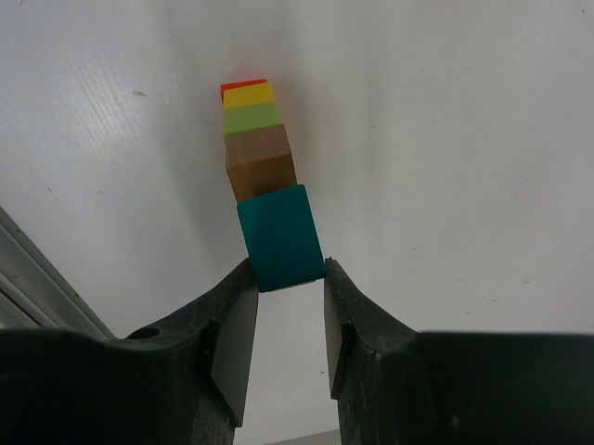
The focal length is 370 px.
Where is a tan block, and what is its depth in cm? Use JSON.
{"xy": [261, 169], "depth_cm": 13.4}
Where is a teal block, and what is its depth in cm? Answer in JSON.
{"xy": [277, 220], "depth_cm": 13.1}
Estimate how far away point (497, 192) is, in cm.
28.1
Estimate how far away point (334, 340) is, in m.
0.099
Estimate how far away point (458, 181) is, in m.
0.268
